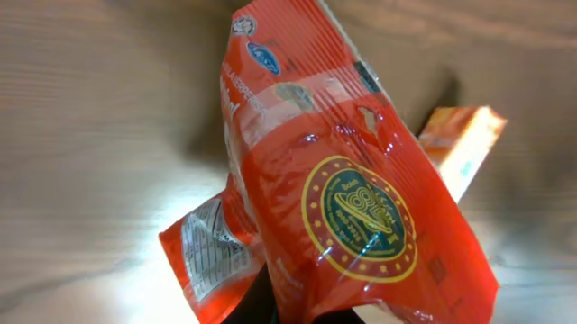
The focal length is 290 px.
I'd like the distance from the camera to the spot at [279, 310]. Use millimeters. No need to be exact. -> 62 millimetres
is the spot at [368, 64] more distant from the lens than the spot at [539, 156]
True or false? -> false
Which one is more in the foreground, the spot at [537, 255] or the spot at [450, 126]? -> the spot at [450, 126]
The spot at [30, 120] — depth? Use millimeters. No need to be exact. -> 183 millimetres
How far does the camera sit from the spot at [151, 112]? Use millimeters. No need to be exact. -> 200 millimetres
